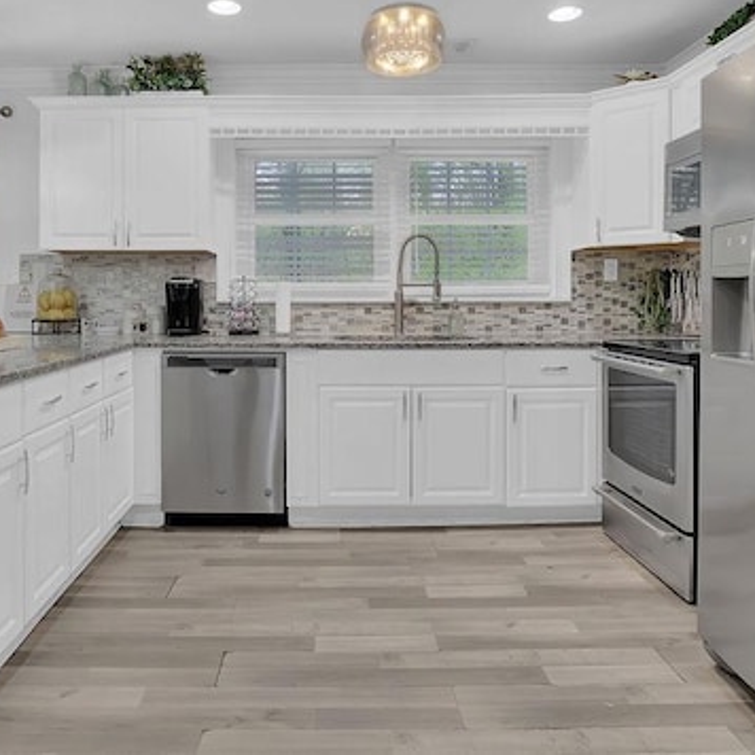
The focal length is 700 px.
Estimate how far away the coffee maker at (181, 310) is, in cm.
386.1
